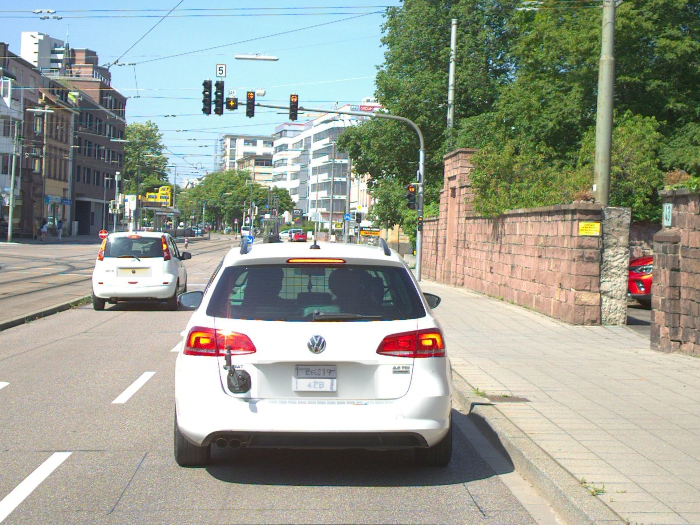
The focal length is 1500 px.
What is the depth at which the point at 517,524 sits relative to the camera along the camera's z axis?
8.02m

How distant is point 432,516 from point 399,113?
52.5 m

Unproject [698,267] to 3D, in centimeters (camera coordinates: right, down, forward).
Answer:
(432, 6, 1869)

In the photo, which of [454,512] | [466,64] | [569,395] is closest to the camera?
[454,512]

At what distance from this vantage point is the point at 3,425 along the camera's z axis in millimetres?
11686

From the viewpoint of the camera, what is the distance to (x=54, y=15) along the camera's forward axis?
29.5m

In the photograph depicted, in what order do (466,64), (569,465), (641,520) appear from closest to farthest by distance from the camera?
(641,520) → (569,465) → (466,64)

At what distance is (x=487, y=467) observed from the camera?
9.87 metres

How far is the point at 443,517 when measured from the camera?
8.11 meters

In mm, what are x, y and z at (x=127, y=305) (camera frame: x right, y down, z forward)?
(-4587, 877, 30750)

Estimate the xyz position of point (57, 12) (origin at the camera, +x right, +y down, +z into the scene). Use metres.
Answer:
(-5.65, -4.81, 28.87)

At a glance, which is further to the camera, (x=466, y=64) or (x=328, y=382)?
(x=466, y=64)

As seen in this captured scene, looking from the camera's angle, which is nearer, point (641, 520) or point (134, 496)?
point (641, 520)

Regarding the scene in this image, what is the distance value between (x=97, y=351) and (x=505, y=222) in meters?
17.7

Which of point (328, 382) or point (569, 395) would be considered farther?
point (569, 395)

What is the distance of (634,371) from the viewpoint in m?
15.7

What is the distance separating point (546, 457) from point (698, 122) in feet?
126

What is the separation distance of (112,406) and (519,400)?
11.7ft

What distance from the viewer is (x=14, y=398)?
534 inches

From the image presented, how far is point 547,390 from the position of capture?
13774mm

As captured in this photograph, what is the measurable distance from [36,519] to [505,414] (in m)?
4.83

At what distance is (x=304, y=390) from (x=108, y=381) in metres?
6.99

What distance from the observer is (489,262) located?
124ft
